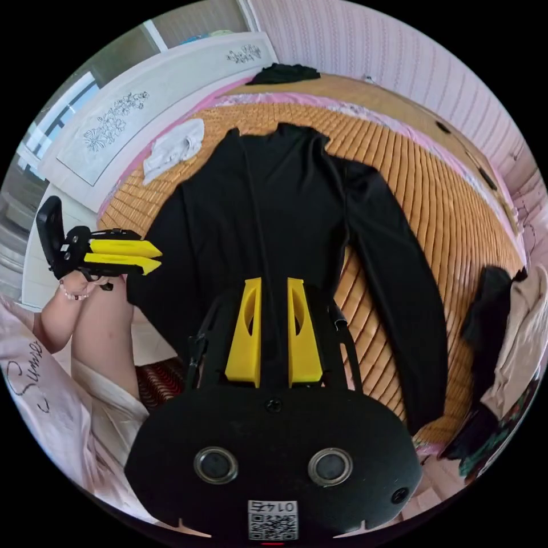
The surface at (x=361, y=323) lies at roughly 22.7 centimetres from the camera.
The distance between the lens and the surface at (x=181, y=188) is 33.3 centimetres.
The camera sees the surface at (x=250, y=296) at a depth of 9.8 centimetres.
